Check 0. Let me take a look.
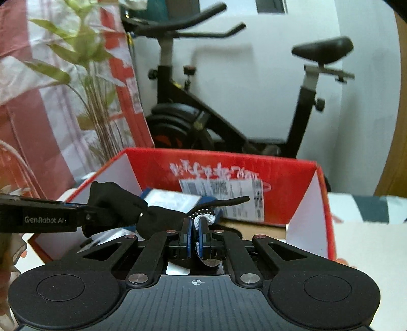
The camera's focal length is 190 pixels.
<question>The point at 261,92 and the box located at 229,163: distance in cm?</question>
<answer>80.0cm</answer>
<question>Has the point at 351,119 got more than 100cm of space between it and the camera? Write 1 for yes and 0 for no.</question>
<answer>0</answer>
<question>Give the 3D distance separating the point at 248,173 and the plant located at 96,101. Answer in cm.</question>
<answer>53.7cm</answer>
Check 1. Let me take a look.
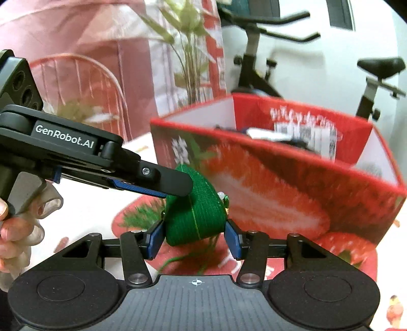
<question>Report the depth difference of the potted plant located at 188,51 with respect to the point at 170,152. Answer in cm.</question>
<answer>33.4cm</answer>
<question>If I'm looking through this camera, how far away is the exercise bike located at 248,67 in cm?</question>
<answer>78.1cm</answer>
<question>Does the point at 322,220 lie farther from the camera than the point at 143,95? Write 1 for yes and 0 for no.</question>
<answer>0</answer>
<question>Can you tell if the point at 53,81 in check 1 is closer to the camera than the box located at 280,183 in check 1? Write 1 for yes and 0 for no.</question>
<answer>0</answer>
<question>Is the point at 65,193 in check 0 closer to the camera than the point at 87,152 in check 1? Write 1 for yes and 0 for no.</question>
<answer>0</answer>
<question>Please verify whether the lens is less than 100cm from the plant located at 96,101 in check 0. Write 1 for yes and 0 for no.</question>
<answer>1</answer>
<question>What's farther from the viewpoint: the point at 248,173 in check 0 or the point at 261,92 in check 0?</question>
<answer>The point at 261,92 in check 0</answer>
